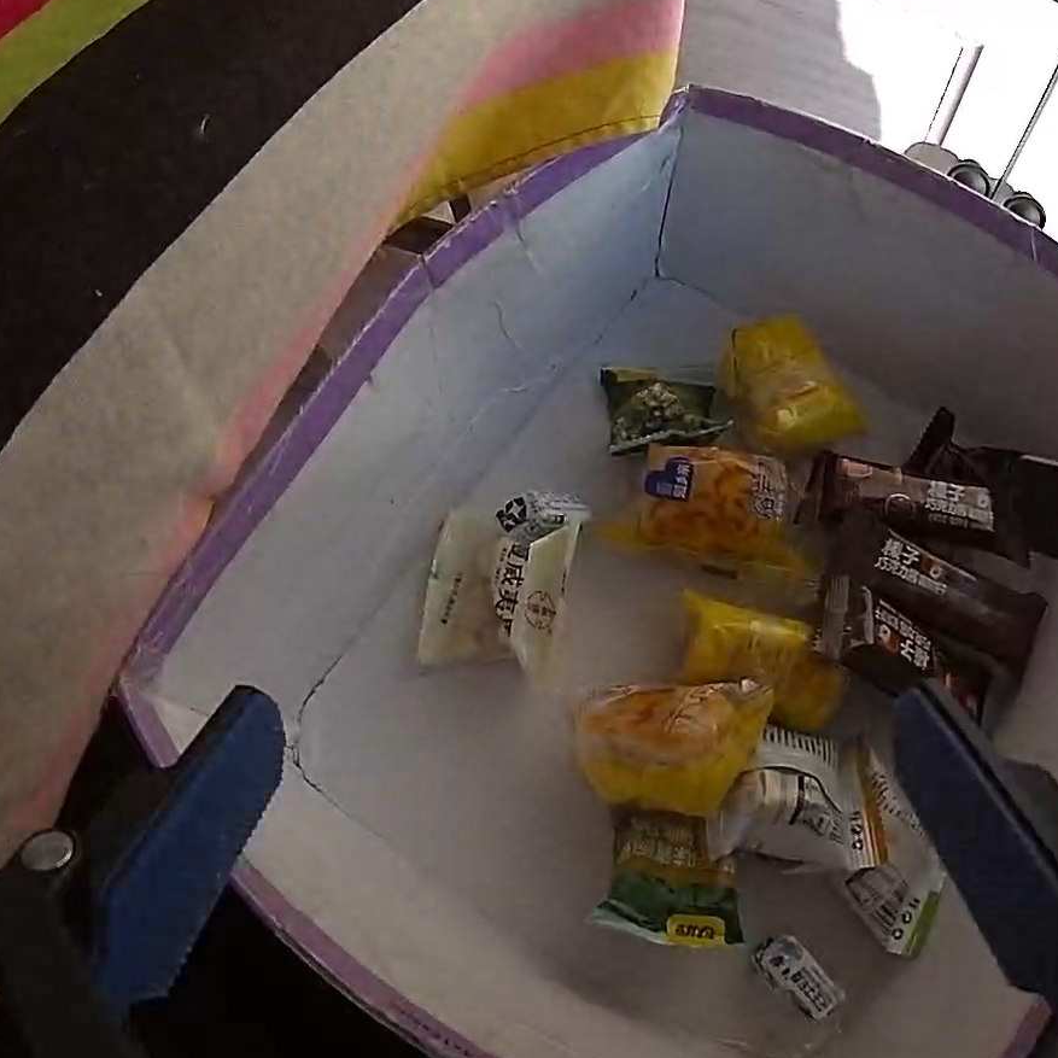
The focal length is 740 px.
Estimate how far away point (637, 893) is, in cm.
22.0
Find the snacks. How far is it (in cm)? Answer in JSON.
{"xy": [713, 643], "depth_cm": 24.4}
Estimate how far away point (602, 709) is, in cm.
23.9
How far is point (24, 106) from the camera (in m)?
0.081
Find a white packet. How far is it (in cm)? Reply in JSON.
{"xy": [490, 597], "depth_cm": 27.1}
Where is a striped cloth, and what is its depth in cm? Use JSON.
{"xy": [27, 88], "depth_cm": 8.3}
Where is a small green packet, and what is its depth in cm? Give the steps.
Position in the image: (660, 410)
Edge pixels: (606, 412), (719, 399)
Size in pixels = √((719 - 606)² + (412 - 399)²) = 114 px
Actual size ≈ 5.0 cm
Distance = focal length · actual size / size in pixels = 740 · 5.0 / 114 = 32.5 cm
